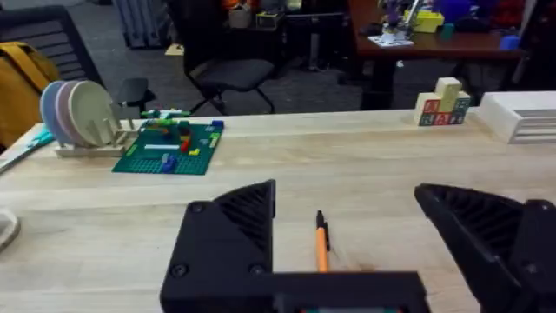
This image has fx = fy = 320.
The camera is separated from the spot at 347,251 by 40 cm.
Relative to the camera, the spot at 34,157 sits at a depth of 57 cm.
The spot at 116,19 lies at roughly 484 cm from the camera.
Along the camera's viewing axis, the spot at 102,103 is 57 cm out.
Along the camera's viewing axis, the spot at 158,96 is 267 cm out.
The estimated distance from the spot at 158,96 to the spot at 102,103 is 224 cm.
